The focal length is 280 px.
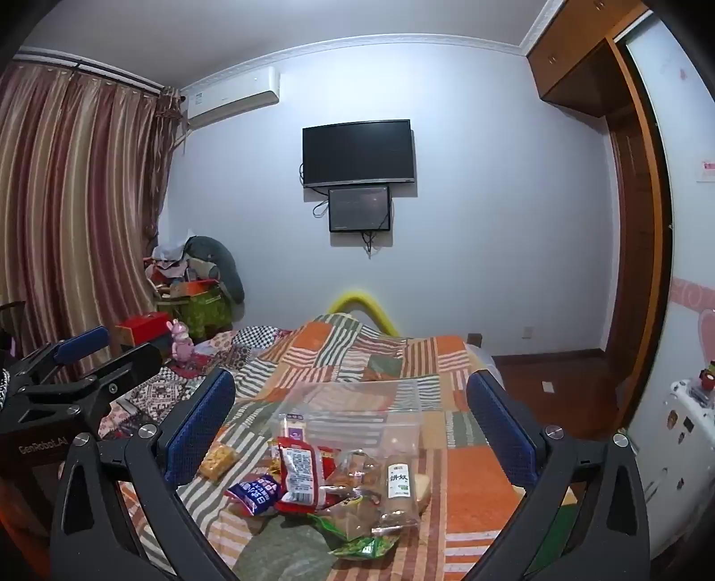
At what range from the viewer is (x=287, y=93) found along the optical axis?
1629 millimetres

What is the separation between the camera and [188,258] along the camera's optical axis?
1838 mm

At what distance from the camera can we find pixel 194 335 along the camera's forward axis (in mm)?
1628

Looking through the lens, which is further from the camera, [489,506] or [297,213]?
[297,213]

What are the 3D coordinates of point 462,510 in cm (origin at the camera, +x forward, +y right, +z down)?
(25.5, 14.6, 27.6)

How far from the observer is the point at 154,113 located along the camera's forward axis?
154.3 centimetres

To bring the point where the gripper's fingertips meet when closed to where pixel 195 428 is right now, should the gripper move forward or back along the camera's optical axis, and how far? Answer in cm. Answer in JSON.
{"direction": "back", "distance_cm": 4.8}

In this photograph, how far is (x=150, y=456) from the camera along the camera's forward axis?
0.184 ft

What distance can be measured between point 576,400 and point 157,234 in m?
3.364

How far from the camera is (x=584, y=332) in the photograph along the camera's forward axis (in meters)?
1.611

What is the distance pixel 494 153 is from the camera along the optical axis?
4.877ft

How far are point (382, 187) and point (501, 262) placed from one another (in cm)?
92.9

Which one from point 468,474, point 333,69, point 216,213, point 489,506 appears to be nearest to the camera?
point 489,506

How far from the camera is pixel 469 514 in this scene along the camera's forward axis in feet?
0.803

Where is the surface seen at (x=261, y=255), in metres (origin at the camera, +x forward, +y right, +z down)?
(1.937, -0.643, -0.304)

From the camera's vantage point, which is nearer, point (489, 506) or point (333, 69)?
point (489, 506)

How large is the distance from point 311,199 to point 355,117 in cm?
66.0

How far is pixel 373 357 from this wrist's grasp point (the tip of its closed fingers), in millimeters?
775

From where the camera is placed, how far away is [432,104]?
1.483m

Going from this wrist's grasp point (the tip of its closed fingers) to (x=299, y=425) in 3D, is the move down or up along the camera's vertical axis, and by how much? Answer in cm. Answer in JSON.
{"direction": "down", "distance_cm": 16.0}

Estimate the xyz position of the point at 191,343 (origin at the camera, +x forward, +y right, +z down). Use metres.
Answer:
(1.206, -0.789, 0.229)

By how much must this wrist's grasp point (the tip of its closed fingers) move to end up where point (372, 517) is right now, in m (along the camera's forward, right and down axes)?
(0.117, 0.026, 0.221)

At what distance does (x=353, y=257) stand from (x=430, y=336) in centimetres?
75.6

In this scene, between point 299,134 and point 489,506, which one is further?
point 299,134

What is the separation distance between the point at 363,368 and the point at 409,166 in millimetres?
1311

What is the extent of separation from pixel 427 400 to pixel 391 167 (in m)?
1.423

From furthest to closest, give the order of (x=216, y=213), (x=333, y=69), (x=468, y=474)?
1. (x=216, y=213)
2. (x=333, y=69)
3. (x=468, y=474)
